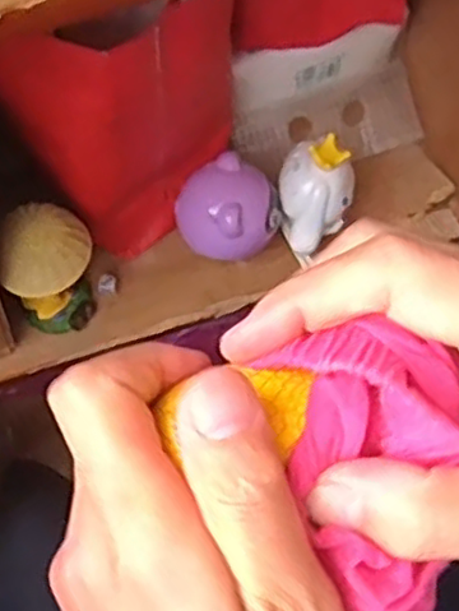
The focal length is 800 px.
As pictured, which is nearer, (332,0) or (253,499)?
(253,499)

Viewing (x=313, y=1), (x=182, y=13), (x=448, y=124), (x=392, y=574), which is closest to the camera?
(x=392, y=574)

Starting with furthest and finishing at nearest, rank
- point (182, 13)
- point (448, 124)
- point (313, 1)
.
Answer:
point (448, 124) > point (313, 1) > point (182, 13)

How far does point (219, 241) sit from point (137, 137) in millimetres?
115

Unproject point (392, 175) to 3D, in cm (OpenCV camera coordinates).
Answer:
(12.3, -9.8, 64.6)

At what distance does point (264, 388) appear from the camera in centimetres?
22.0

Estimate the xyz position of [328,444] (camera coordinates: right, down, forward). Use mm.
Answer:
(26, 37, 215)

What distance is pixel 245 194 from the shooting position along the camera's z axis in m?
0.563

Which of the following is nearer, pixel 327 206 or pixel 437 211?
pixel 327 206

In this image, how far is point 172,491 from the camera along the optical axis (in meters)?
0.203

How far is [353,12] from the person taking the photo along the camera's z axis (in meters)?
0.565

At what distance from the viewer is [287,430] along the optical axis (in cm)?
21.5

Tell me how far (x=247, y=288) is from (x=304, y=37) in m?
0.175

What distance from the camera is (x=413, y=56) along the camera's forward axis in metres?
0.635

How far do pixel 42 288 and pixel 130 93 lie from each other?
0.437 ft

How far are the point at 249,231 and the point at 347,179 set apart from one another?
8.0cm

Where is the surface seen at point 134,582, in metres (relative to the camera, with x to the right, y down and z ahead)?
(-0.024, 0.070, 0.197)

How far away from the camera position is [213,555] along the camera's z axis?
0.650 feet

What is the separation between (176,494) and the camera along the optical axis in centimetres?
20.3

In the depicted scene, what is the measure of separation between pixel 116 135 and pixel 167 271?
0.156 m

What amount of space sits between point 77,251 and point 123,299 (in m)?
0.093

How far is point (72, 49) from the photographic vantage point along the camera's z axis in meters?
0.410

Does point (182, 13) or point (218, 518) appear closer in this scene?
point (218, 518)
